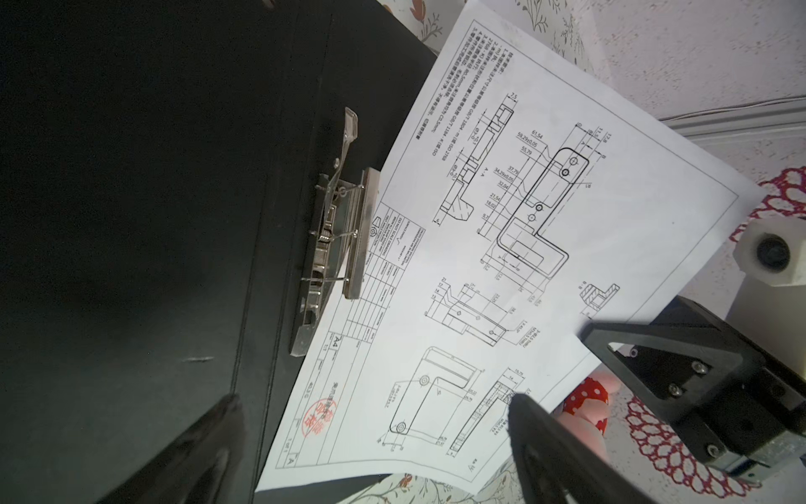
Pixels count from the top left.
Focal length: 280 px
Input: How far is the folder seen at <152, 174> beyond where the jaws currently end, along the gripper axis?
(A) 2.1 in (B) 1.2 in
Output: (A) 2.1 in
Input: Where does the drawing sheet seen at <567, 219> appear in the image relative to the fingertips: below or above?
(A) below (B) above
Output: (B) above
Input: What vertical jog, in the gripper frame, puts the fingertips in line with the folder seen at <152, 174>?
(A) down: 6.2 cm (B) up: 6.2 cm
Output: (B) up: 6.2 cm
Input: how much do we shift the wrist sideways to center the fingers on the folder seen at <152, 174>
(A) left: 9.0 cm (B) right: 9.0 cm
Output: (A) left: 9.0 cm
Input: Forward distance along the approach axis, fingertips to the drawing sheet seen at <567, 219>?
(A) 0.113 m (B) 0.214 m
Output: (A) 0.113 m
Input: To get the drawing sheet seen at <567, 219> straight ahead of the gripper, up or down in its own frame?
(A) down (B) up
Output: (B) up
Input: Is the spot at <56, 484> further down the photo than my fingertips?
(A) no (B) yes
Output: (B) yes
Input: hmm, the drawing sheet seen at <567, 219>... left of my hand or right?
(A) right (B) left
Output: (A) right
